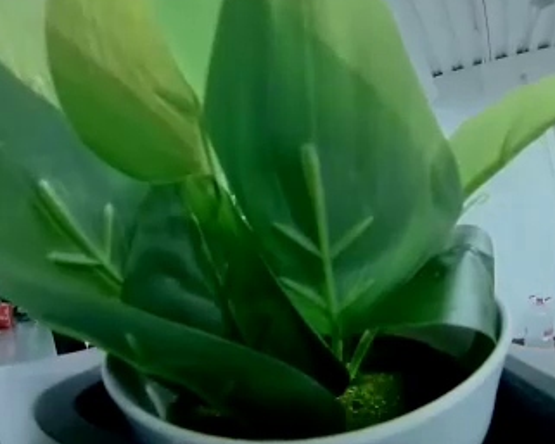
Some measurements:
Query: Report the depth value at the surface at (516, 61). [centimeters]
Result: 175.7 centimeters.
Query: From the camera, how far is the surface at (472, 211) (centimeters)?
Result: 214.9 centimeters.
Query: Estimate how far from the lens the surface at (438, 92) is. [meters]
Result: 2.396 meters.
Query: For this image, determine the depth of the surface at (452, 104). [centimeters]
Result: 229.9 centimeters.
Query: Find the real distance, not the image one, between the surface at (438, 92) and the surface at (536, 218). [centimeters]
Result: 171.7 centimeters.
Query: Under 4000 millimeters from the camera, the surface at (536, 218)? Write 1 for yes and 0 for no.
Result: 1
